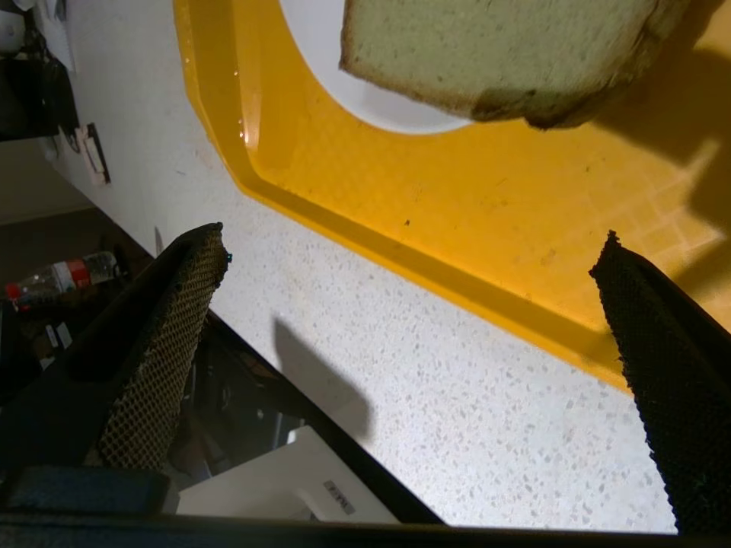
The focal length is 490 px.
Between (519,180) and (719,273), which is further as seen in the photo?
(519,180)

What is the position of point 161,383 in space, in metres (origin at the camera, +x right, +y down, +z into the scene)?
(-0.037, 0.020, 0.088)

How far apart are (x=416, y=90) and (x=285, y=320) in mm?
265

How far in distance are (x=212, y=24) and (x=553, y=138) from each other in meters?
0.258

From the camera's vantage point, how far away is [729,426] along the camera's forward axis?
0.247ft

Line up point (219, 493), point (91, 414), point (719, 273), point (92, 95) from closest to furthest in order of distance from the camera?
1. point (91, 414)
2. point (719, 273)
3. point (219, 493)
4. point (92, 95)

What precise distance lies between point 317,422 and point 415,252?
333mm

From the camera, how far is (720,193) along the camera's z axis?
0.499 ft

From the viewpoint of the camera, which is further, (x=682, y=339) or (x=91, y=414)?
(x=682, y=339)

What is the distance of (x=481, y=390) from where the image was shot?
0.851ft

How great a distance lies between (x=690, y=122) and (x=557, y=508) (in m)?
0.187

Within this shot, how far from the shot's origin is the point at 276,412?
543 millimetres

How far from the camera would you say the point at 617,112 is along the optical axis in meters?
0.168

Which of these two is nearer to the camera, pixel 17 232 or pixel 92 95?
pixel 92 95

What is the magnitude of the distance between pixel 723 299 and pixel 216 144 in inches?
12.99

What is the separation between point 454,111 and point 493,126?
0.040m

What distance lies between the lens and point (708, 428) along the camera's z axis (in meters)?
0.080

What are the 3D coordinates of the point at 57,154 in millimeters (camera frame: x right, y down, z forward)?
(-652, -252, 1026)

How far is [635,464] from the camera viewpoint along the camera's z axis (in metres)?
0.202

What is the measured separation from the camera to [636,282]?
0.347 ft

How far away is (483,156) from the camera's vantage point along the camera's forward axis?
215mm

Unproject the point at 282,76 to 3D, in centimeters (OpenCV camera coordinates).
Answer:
(-5.3, -12.5, 31.0)

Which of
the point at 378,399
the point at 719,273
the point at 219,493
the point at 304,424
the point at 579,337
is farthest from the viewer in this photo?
the point at 304,424
